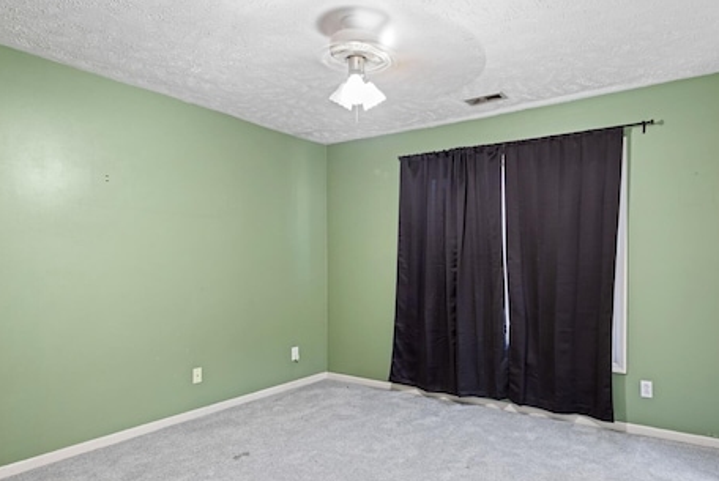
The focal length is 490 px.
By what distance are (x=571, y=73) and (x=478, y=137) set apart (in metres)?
1.08

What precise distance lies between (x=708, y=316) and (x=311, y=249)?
3.36 m

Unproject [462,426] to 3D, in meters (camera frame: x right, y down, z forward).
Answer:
(0.76, 1.36, 3.42)

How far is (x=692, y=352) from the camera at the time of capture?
3.02m

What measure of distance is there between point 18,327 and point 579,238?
3640mm

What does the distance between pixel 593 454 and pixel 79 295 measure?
11.1ft

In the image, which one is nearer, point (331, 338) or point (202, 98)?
point (202, 98)

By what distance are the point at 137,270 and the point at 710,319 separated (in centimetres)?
387

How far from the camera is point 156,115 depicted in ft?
12.0

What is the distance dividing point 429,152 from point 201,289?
224cm

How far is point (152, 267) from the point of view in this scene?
3.60 metres

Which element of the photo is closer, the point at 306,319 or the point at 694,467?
the point at 694,467

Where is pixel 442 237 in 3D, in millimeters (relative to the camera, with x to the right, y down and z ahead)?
(730, -23, 4193)

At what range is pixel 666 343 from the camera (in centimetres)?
313

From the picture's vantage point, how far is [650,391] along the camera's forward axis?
10.4 feet

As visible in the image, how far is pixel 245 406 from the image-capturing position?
4.04 metres

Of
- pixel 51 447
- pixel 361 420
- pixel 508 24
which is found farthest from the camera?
pixel 361 420

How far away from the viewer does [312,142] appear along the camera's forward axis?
195 inches

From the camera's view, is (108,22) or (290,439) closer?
(108,22)

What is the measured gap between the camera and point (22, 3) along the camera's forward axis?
2.48 metres

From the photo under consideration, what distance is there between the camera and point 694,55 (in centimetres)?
276

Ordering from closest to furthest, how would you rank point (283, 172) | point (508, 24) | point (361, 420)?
point (508, 24) < point (361, 420) < point (283, 172)

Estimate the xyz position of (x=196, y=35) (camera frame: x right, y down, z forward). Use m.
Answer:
(-0.85, -1.08, 2.72)
